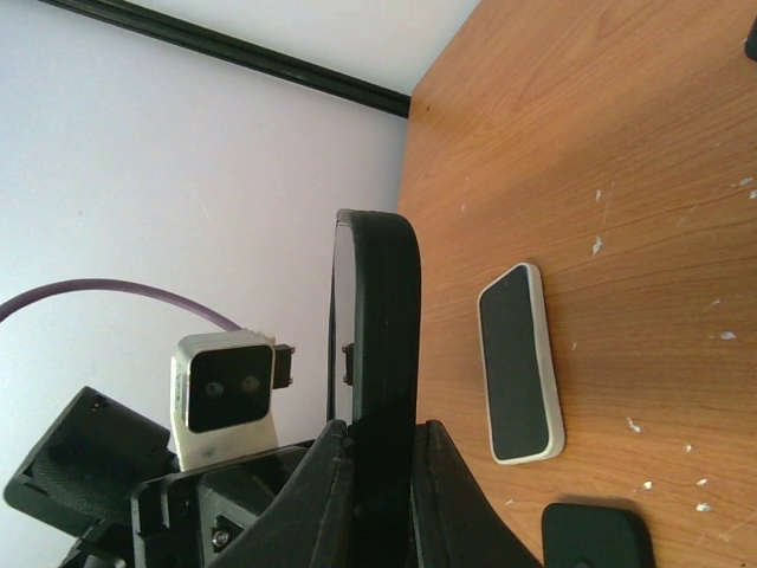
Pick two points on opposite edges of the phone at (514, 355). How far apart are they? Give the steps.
Physical span ≈ 14.9 cm
Endpoints: (502, 275), (530, 460)
Apparent span = √((530 − 502)² + (460 − 275)²) = 187 px
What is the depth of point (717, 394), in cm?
22.4
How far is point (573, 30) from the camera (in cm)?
39.0
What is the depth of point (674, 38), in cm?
28.9
